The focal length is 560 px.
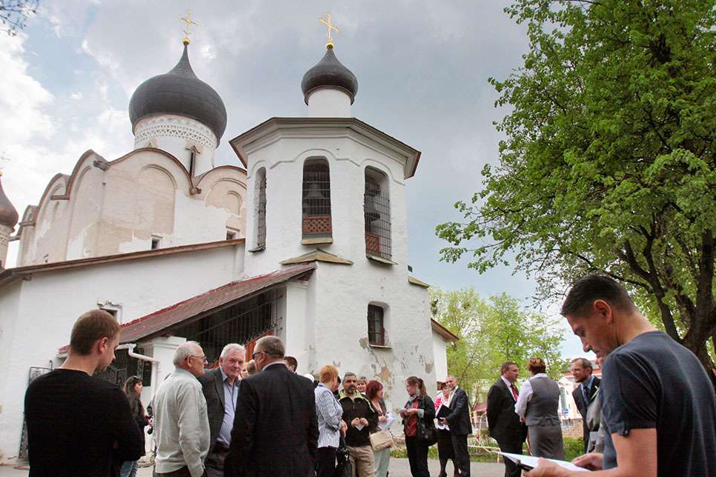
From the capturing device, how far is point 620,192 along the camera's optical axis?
11474mm

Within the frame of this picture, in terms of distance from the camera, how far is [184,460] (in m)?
4.34

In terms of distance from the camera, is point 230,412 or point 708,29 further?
point 708,29

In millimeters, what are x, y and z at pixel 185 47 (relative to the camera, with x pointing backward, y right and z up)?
(-29111, -8862, 9814)

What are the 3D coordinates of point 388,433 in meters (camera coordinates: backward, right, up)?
(-7.19, 0.39, -2.49)

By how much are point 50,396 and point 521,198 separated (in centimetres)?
1283

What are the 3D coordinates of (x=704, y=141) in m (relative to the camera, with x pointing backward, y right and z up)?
(-12.16, 7.49, 2.11)

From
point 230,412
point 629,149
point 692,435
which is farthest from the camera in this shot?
point 629,149

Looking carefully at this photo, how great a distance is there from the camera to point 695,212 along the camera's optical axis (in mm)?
11221

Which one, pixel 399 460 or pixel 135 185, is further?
pixel 135 185

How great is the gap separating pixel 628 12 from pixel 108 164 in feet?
59.3

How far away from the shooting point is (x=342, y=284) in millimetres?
15848

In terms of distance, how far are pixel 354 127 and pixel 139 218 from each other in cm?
987

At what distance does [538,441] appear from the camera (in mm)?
6333

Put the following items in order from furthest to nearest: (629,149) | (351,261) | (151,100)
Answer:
(151,100) > (351,261) > (629,149)

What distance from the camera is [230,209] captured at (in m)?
25.3

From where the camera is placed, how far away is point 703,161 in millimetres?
11351

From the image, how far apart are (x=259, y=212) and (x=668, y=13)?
12.4 meters

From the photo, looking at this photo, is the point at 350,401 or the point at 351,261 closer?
the point at 350,401

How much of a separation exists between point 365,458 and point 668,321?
11.4 m

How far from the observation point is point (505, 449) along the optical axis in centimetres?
700

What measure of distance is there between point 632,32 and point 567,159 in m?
3.10

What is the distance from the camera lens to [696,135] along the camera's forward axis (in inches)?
467
